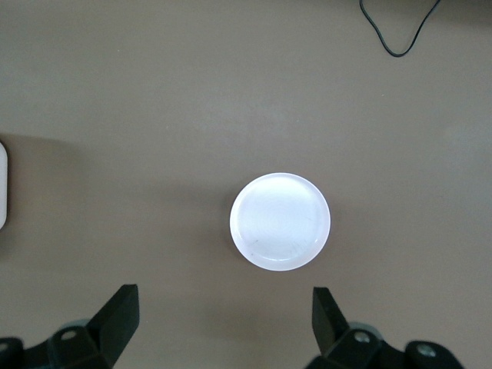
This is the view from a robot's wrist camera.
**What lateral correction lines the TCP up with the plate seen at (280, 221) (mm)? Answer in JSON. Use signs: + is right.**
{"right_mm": 77}

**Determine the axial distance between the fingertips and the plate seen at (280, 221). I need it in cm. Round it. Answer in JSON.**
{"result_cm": 40}

